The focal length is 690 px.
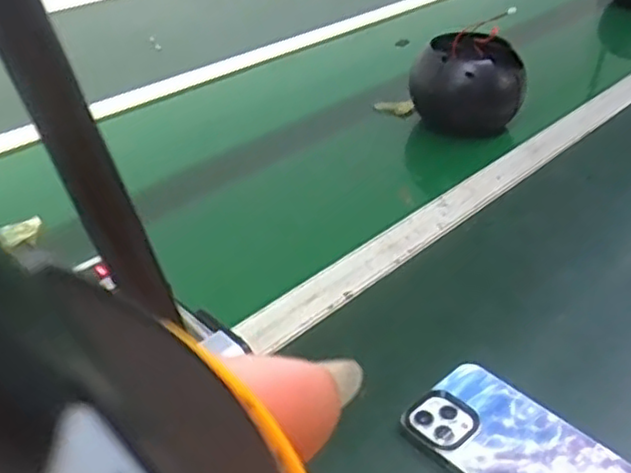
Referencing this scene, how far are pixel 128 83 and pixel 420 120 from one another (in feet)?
3.089

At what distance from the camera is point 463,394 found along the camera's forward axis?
1.497 ft

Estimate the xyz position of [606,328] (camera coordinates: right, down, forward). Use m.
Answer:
(0.230, 0.073, 0.525)

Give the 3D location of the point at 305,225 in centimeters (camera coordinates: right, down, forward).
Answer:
(-1.4, -1.5, 96.4)

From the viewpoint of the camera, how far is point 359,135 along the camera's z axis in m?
0.877

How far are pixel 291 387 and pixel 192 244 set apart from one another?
3.103 ft

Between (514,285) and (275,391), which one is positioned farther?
(514,285)

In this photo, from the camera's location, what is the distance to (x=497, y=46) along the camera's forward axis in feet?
2.519

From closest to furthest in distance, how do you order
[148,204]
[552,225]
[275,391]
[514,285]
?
[275,391], [514,285], [552,225], [148,204]

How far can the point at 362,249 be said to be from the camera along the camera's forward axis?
621mm

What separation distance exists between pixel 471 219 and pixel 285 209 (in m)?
0.376

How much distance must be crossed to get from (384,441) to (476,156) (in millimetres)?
454

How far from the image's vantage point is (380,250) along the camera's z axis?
61.3 cm

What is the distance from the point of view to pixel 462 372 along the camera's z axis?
1.546 feet

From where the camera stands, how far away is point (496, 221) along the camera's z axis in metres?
0.640

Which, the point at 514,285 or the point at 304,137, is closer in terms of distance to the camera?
the point at 514,285

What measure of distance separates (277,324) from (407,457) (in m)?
0.161

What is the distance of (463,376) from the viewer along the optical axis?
0.468 meters

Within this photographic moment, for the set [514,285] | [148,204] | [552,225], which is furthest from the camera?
[148,204]

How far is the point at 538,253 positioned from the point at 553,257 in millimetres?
13

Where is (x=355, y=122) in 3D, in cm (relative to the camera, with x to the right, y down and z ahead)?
(5.1, -14.4, 87.1)

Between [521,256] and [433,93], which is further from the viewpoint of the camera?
[433,93]

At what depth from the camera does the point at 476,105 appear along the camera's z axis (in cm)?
73.6
